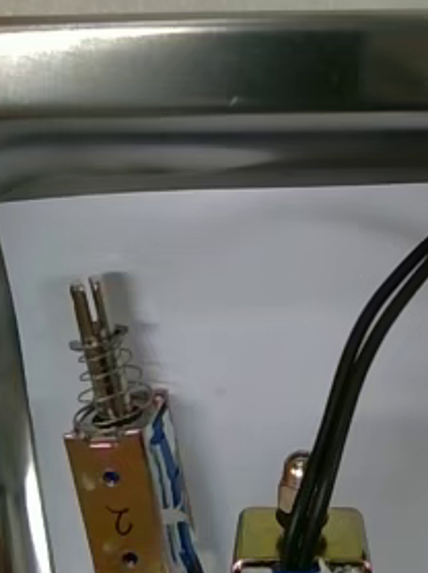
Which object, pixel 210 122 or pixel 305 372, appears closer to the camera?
pixel 210 122

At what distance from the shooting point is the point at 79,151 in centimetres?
12.2

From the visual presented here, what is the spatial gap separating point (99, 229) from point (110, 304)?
0.042 ft

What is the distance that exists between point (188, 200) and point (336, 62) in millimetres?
43

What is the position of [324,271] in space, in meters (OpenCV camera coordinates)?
(0.018, -0.003, 0.134)

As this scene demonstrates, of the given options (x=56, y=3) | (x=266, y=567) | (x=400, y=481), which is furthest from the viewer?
(x=400, y=481)

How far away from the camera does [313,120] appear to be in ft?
0.326

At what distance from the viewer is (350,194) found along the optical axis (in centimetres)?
12.9

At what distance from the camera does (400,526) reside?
14.8 cm

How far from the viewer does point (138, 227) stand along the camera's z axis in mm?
133

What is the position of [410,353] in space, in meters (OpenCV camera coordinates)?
(0.034, 0.012, 0.137)

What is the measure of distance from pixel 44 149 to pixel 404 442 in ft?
0.258

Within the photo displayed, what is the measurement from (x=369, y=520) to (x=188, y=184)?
7.0cm

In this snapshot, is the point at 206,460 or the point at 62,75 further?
the point at 206,460

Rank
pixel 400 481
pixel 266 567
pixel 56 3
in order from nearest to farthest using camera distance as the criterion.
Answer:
pixel 266 567, pixel 56 3, pixel 400 481

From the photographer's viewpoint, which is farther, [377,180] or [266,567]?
[377,180]

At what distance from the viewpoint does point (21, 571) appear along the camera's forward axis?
154 mm

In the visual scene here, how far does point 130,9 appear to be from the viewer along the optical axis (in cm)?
12.4

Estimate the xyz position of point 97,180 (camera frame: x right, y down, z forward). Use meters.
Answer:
(-0.018, -0.017, 0.131)

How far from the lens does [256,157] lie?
0.405 feet

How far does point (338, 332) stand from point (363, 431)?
0.019 meters

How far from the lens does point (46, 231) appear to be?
13.4 cm

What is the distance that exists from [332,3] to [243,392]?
2.61 inches
